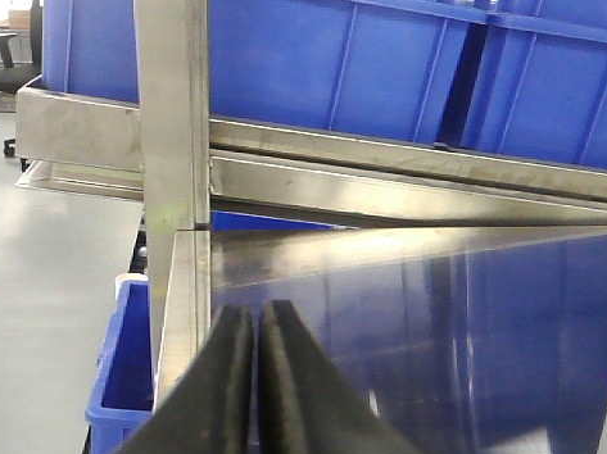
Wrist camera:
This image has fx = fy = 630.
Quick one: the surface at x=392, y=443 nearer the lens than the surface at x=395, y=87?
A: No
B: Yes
B
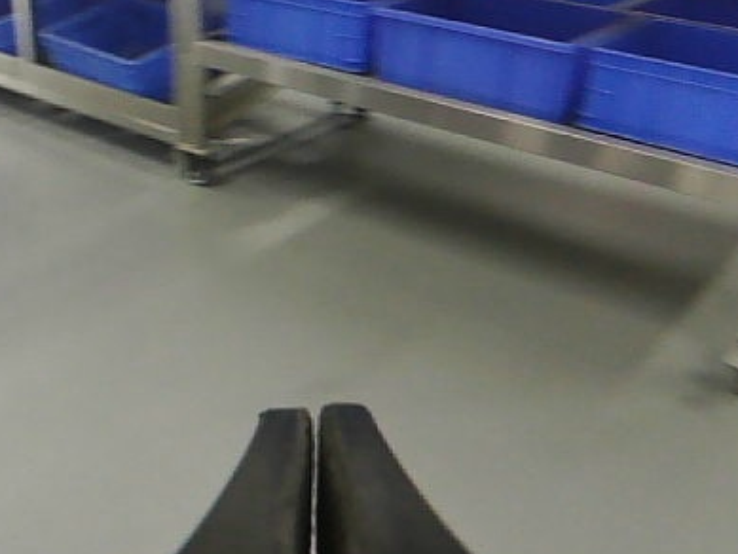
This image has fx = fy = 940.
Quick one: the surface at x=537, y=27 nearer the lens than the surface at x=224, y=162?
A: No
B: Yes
B
